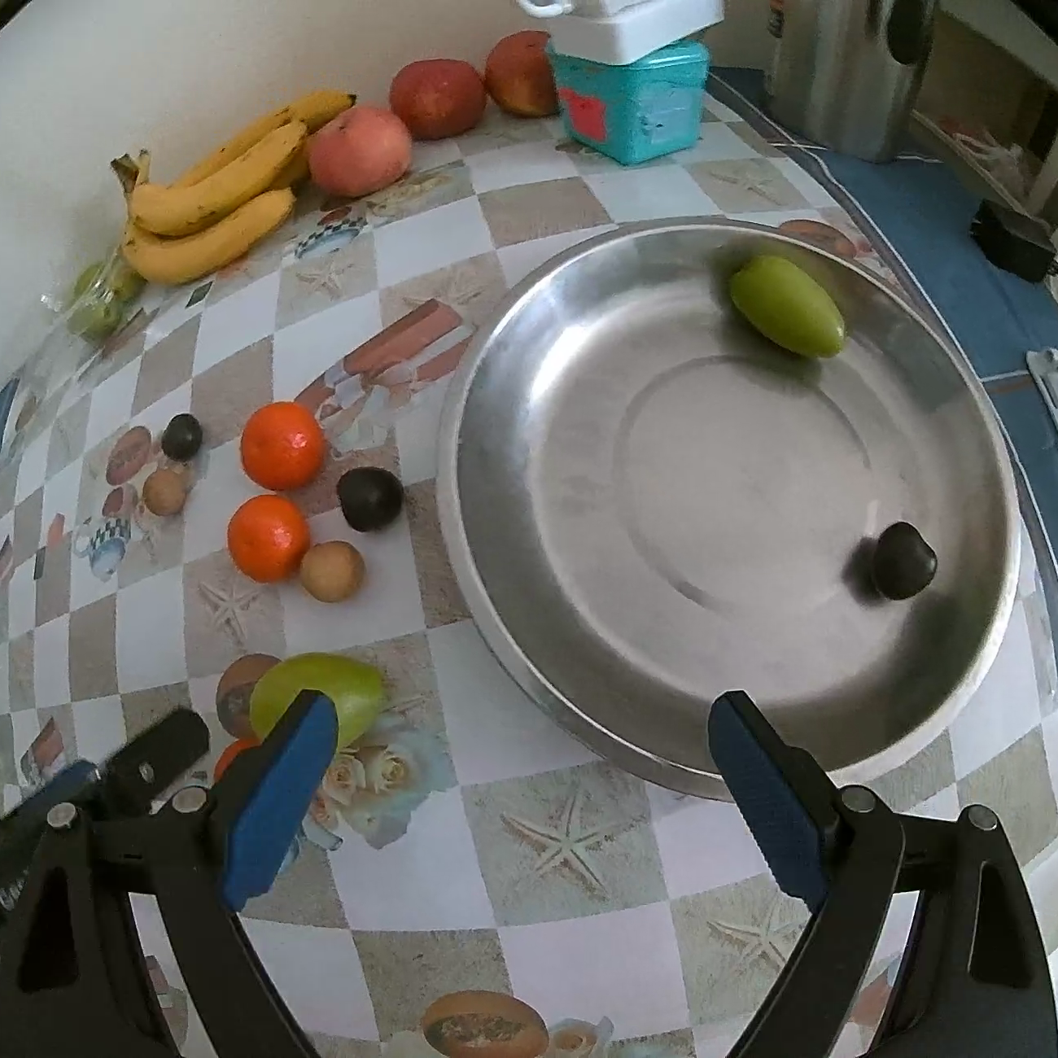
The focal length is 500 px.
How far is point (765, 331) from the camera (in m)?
0.183
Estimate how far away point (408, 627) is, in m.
0.192
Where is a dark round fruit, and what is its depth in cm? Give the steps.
Pixel: (369, 494)
Edges: (340, 505), (402, 489)
Apparent span = √((402 − 340)² + (505 − 489)²) = 64 px
Actual span ≈ 2.6 cm
Depth = focal length × actual span ÷ apparent span = 500 × 2.6 ÷ 64 = 20.3 cm
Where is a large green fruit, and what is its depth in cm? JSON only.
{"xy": [772, 291], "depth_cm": 16.8}
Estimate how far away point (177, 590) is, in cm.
21.9
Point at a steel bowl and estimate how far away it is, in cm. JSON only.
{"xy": [664, 497], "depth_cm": 18.7}
